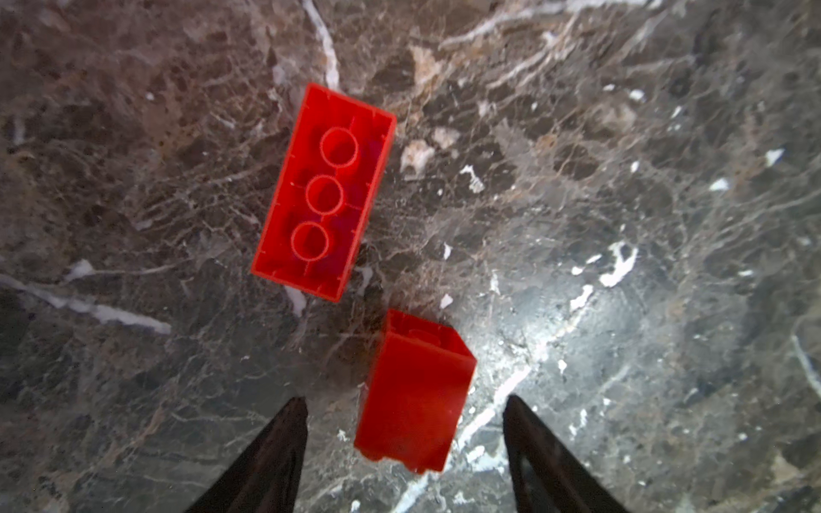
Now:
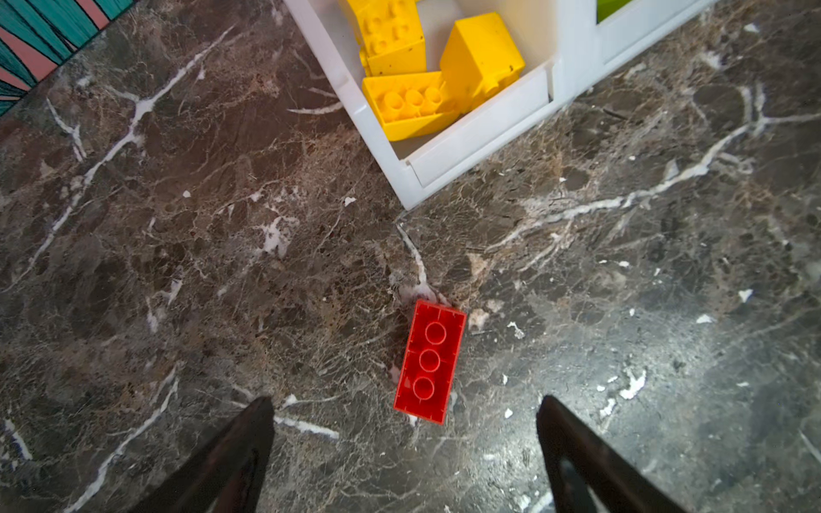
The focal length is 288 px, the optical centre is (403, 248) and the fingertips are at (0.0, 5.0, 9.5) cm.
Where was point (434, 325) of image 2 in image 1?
[337, 133]
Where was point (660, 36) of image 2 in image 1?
out of view
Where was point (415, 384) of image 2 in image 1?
[295, 233]
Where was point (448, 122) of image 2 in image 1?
out of view
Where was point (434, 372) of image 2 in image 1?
[331, 216]
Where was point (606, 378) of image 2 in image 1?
[586, 257]
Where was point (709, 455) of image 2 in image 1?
[690, 360]
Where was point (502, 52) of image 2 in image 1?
out of view
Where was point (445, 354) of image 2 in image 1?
[352, 190]
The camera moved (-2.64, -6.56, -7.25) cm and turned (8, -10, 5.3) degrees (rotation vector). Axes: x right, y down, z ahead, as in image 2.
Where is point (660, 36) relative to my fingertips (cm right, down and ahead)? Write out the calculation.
Match in image 1: out of view, so can't triangulate
Depth ≈ 17.0 cm
Right of the camera ≈ 15.3 cm
Down from the camera ≈ -11.8 cm
Offset = (right, down, depth) - fingertips = (15.3, -11.8, 17.0) - (0.0, 5.0, 9.5) = (15.3, -16.8, 7.5) cm
Between the fingers? no
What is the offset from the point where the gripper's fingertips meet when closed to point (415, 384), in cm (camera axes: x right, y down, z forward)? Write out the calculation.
Match in image 1: (295, 233)
Lens distortion: small, but non-square pixels can throw off triangulation
Depth ≈ 17.6 cm
Right of the camera ≈ 0.7 cm
Down from the camera ≈ 7.8 cm
Offset = (right, down, depth) - fingertips = (0.7, 7.8, 17.6) - (0.0, 5.0, 9.5) = (0.7, 2.8, 8.1) cm
Between the fingers? no
